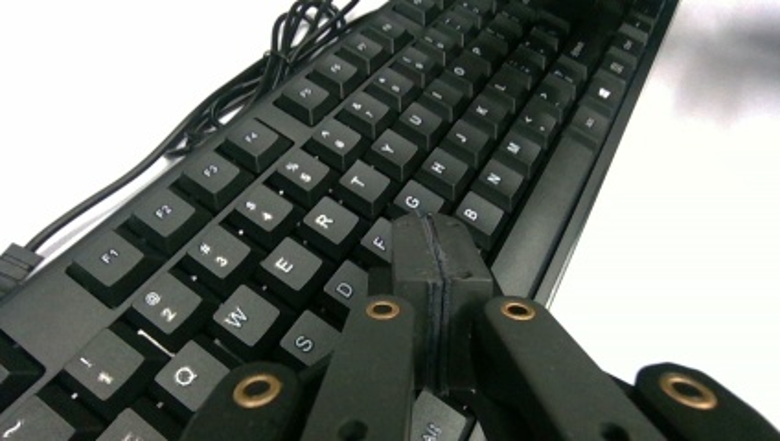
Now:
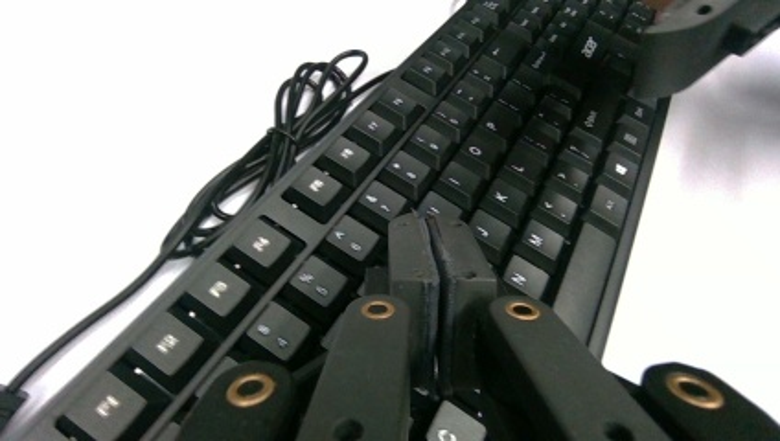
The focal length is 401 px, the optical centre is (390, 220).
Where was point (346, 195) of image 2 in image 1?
[334, 104]
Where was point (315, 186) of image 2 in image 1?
[304, 93]
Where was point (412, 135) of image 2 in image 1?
[400, 56]
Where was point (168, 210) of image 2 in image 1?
[172, 122]
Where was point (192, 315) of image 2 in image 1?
[188, 194]
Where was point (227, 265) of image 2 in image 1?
[219, 153]
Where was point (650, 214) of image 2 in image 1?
[635, 142]
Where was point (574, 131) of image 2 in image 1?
[561, 58]
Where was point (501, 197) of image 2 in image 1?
[482, 110]
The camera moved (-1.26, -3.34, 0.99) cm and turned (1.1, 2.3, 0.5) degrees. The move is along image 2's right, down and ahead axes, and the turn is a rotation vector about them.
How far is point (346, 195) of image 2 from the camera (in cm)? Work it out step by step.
Same point in image 1: (334, 104)
Lens distortion: small
Corrected for the turn = (334, 104) rotated by (-1.1, -2.3, -0.5) degrees = (317, 112)
Parallax in y = 112 - 195 = -83 px
Pixels from centre = 112 - 220 = -108 px
Depth = (focal length * move down - pixels from centre * move ahead) / parallax = (401 * (-3.34) - (-108) * 0.99) / (-83) = (-1339.34 - (-106.92)) / (-83) = -1232.42 / (-83) = 14.8 cm
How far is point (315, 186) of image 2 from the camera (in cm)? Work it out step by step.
Same point in image 1: (304, 93)
Lens distortion: small
Corrected for the turn = (304, 93) rotated by (-1.1, -2.3, -0.5) degrees = (286, 101)
Parallax in y = 101 - 186 = -85 px
Pixels from centre = 101 - 220 = -119 px
Depth = (focal length * move down - pixels from centre * move ahead) / parallax = (401 * (-3.34) - (-119) * 0.99) / (-85) = (-1339.34 - (-117.81)) / (-85) = -1221.53 / (-85) = 14.4 cm
